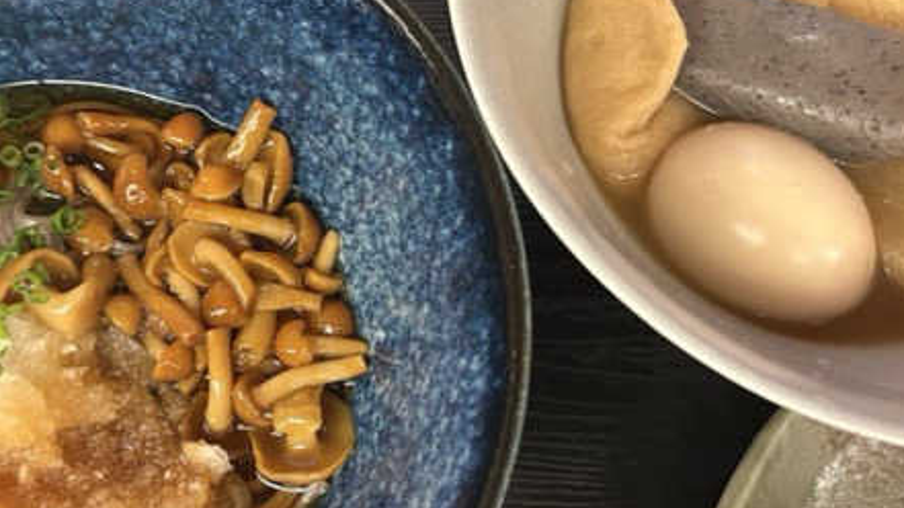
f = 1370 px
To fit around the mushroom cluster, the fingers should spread 65 mm.
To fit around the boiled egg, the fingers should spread 39 mm.
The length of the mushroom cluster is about 110 mm.
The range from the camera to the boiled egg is 291 mm.
